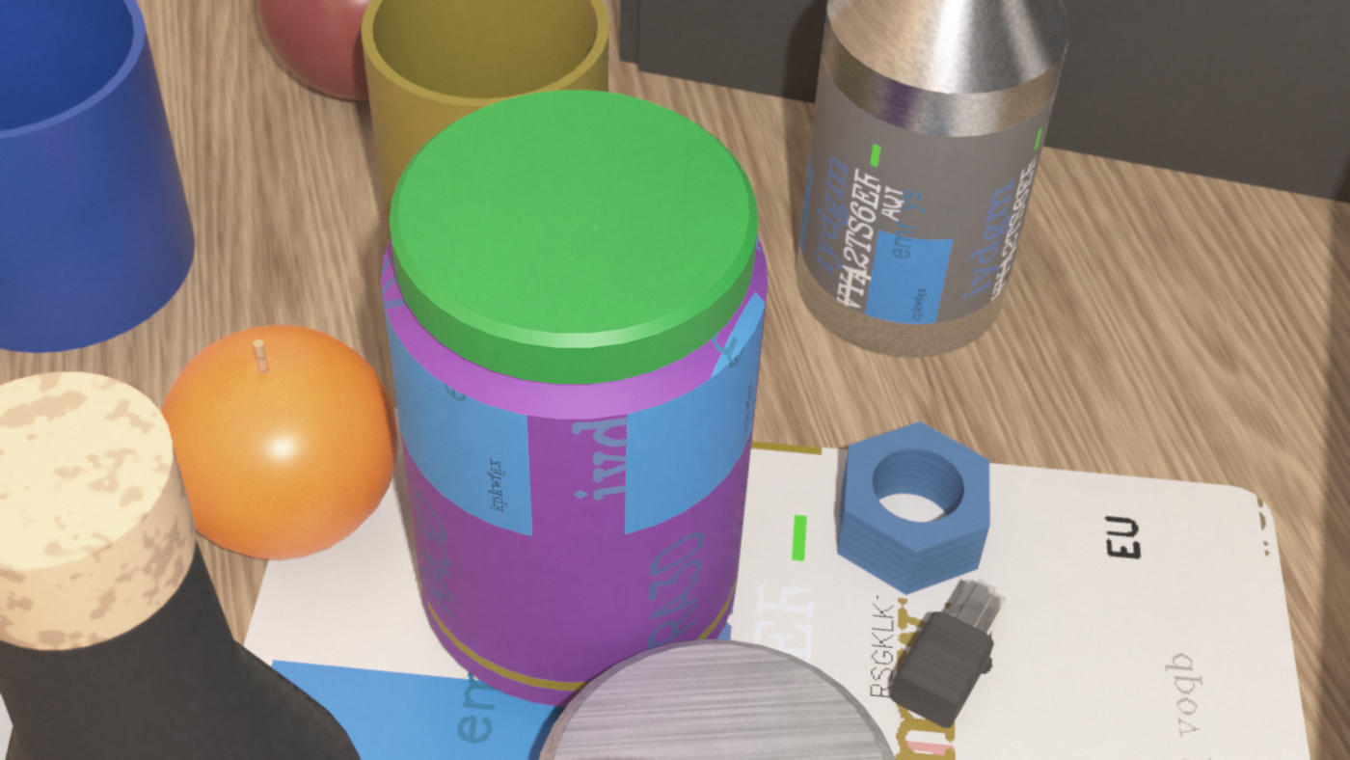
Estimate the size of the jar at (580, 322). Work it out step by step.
Actual span ≈ 13.7 cm
Opposite edges: (550, 91), (624, 659)
Span in the image = √((624 − 550)² + (659 − 91)²) = 573 px
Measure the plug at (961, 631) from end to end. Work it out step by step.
Actual span ≈ 4.0 cm
Opposite edges: (916, 713), (988, 583)
Span in the image = √((988 − 916)² + (713 − 583)²) = 149 px
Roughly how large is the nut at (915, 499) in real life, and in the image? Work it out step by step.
Actual span ≈ 4.8 cm
Opposite edges: (909, 593), (921, 422)
Span in the image = √((921 − 909)² + (593 − 422)²) = 171 px
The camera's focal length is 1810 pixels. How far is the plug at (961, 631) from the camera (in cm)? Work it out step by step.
Depth = focal length × actual span ÷ span in the image = 1810 × 4.0 ÷ 149 = 48.6 cm
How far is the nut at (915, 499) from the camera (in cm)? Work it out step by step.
Depth = focal length × actual span ÷ span in the image = 1810 × 4.8 ÷ 171 = 50.8 cm
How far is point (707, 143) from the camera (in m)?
0.39
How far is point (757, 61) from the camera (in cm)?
61.0
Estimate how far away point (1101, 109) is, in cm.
59.0
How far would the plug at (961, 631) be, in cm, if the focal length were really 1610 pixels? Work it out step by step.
Depth = focal length × actual span ÷ span in the image = 1610 × 4.0 ÷ 149 = 43.2 cm
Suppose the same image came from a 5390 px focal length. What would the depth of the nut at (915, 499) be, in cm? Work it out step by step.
Depth = focal length × actual span ÷ span in the image = 5390 × 4.8 ÷ 171 = 151.3 cm
